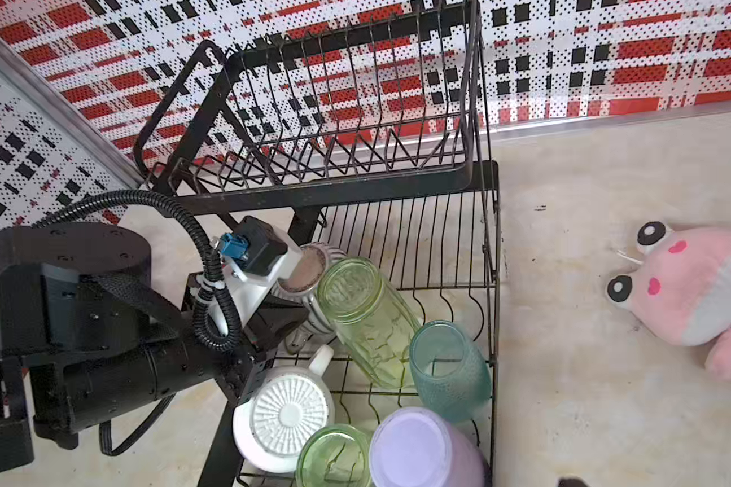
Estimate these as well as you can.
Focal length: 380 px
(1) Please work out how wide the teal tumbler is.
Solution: 2.5 inches
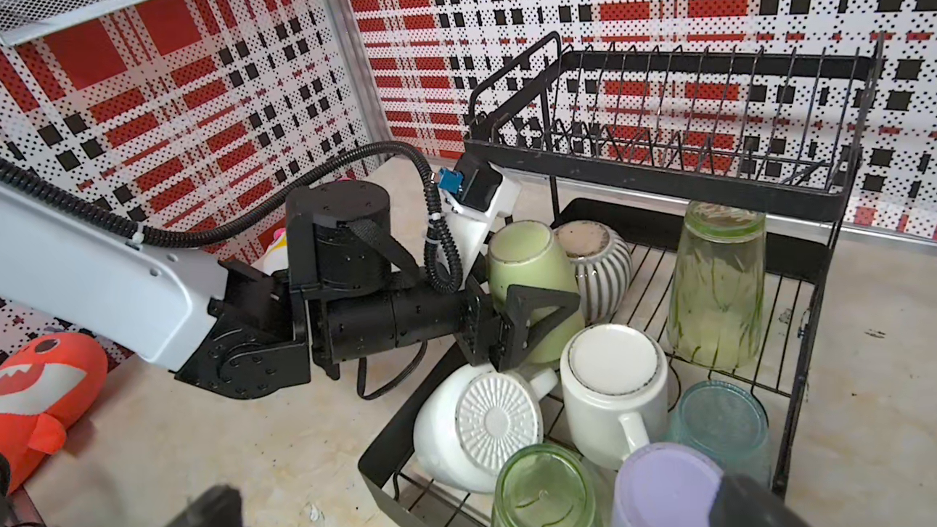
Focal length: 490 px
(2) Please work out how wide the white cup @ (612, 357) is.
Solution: 3.0 inches
